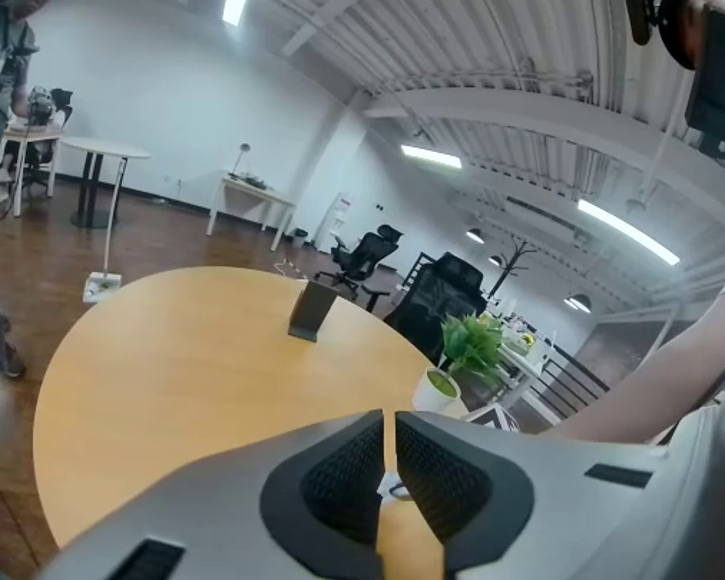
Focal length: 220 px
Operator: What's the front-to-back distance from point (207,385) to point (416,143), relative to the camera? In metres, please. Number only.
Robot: 3.70
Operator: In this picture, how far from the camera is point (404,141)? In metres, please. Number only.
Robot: 4.13
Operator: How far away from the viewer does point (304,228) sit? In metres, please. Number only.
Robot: 4.02
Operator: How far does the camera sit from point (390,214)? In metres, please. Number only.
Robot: 5.19
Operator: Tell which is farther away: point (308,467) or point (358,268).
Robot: point (358,268)
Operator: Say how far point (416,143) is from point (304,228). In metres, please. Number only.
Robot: 2.92
